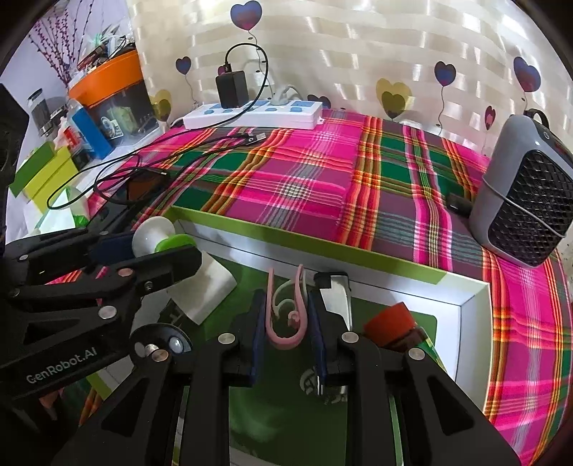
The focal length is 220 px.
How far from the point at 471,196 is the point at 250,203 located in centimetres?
25.7

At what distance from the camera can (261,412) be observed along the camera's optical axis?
3.78 inches

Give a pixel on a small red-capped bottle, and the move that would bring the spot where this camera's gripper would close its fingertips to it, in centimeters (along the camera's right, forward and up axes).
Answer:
(392, 324), offset (5.4, -3.2, -0.7)

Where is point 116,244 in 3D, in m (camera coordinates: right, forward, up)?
(-0.103, 0.107, -0.002)

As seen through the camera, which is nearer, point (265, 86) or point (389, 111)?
point (389, 111)

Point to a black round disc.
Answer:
(161, 346)

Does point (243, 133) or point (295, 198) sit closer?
point (295, 198)

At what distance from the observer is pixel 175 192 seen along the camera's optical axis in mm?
222

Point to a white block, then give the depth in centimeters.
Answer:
(206, 289), 12.7 centimeters

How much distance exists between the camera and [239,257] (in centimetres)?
16.1

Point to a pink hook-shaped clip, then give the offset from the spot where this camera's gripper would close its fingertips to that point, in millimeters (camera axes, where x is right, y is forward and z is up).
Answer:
[287, 315], offset (0, -7, -7)

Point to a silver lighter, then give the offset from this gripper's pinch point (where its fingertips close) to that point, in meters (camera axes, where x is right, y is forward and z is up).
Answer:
(337,298), offset (0.030, -0.003, 0.002)

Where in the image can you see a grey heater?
[530, 194]

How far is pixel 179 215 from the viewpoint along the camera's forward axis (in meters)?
0.162

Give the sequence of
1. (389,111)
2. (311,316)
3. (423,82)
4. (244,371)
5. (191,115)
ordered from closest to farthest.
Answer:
(244,371)
(311,316)
(423,82)
(389,111)
(191,115)

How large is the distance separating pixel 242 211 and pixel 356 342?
15.1 cm

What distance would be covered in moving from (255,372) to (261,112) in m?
0.337

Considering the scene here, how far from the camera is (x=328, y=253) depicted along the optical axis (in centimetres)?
13.0

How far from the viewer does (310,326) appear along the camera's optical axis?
100 millimetres

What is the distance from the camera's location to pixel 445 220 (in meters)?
0.163

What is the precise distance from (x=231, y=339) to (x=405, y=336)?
82 millimetres

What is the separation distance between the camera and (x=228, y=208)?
19.8 centimetres

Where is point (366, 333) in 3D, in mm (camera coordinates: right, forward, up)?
(45, 108, -51)
